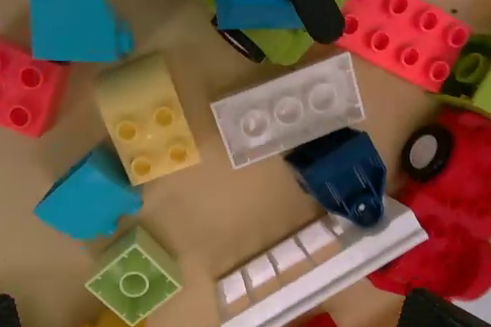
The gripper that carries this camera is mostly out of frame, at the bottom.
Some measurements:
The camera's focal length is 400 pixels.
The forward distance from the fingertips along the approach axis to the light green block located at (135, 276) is 77 millimeters.
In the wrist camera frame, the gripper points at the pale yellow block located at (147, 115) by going up.
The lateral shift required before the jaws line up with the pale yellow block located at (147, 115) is 27 millimeters to the left.
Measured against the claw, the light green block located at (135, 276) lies left.
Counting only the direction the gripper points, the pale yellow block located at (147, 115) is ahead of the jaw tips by 91 millimeters.
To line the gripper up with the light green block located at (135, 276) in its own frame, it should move 36 millimeters to the left and 57 millimeters down.
